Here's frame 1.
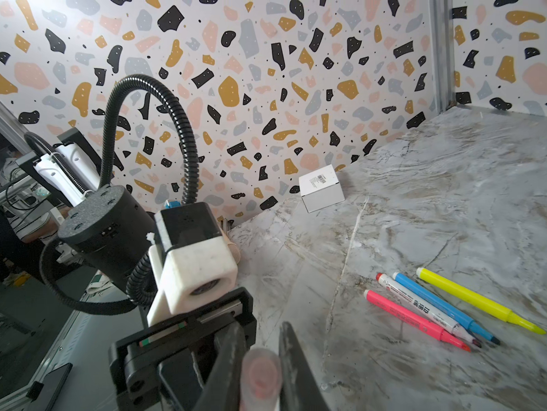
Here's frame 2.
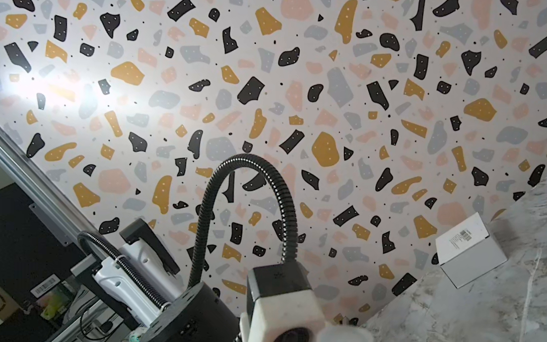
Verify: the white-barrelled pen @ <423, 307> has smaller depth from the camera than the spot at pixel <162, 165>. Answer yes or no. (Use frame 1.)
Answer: yes
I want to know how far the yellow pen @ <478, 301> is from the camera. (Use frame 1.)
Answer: 293 millimeters
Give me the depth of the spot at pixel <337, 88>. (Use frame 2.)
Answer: 675 millimeters
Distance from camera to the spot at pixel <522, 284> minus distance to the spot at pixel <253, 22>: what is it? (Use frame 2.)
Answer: -302 millimeters
